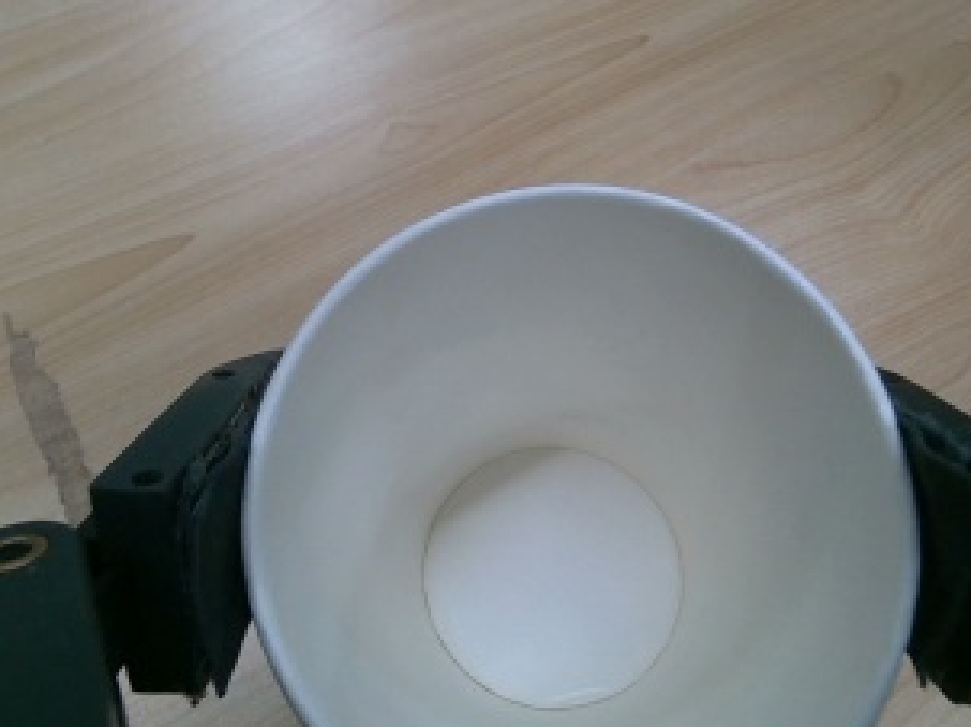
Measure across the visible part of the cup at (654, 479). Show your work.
Physical size ≈ 7.3 cm
Edge pixels: (249, 479), (908, 479)
Size in pixels = 908 - 249 = 659 px
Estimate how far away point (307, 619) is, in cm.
7.9
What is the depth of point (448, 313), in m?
0.097
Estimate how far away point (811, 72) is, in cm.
25.3
